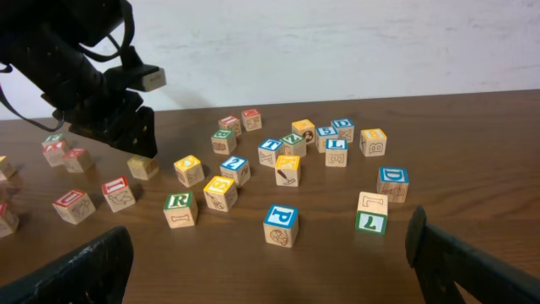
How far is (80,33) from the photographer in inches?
11.12

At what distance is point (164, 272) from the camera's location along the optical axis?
0.278 metres

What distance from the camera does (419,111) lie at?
527 millimetres

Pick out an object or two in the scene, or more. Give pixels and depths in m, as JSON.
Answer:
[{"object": "green-faced cube", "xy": [370, 221], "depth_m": 0.289}]

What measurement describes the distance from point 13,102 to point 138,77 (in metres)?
0.564

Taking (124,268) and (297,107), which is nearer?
(124,268)

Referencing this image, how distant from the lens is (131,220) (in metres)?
0.345

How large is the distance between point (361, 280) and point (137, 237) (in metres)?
0.250

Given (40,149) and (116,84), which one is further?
(40,149)

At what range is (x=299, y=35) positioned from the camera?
0.541 m

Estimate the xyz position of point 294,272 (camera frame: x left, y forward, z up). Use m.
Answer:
(-0.027, 0.265, -0.118)

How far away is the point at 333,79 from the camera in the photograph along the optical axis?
0.582 m

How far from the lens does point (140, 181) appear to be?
16.32 inches

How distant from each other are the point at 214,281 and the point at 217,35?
0.464m

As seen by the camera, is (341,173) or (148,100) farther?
(148,100)

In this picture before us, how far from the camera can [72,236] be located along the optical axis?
332 millimetres

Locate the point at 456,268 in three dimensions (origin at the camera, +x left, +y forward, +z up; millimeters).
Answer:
(-51, 74, -32)

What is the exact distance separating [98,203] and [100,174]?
79 millimetres
